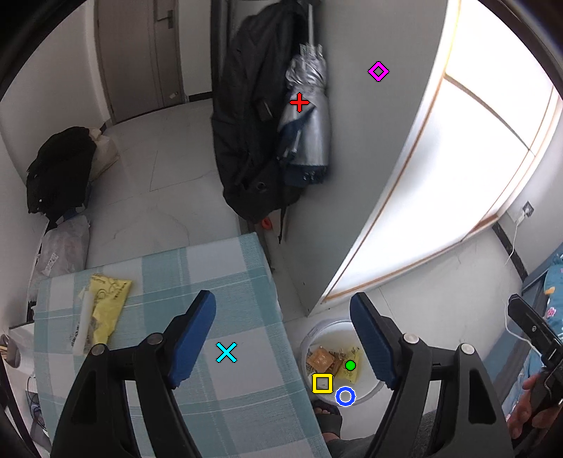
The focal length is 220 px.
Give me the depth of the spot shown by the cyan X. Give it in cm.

That's 21.2 cm.

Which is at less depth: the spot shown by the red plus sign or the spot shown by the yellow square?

I'd say the spot shown by the red plus sign.

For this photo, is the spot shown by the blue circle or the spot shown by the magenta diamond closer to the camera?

The spot shown by the magenta diamond is nearer.

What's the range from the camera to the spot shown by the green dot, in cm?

The depth is 48.5 cm.

